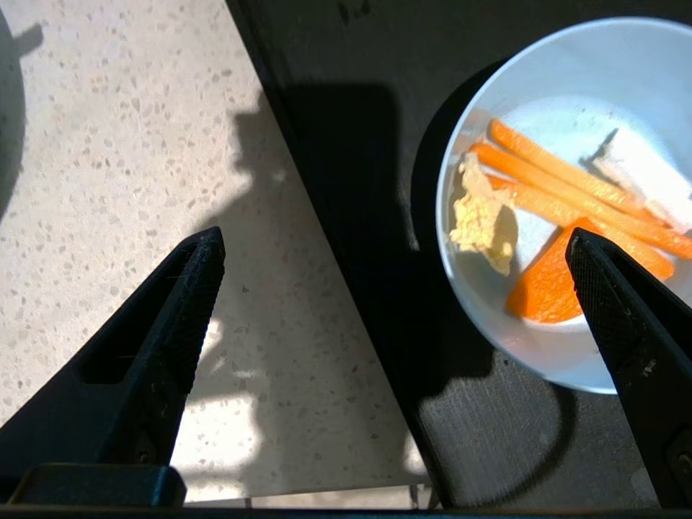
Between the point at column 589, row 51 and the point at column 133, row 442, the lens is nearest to the point at column 133, row 442.
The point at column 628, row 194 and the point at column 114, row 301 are 22.2 centimetres apart.
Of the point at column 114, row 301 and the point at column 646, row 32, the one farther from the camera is the point at column 114, row 301.
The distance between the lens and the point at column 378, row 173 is 20.2 centimetres.
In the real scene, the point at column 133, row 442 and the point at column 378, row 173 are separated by 15.3 centimetres, point to point.
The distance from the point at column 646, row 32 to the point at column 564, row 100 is 3.7 centimetres.
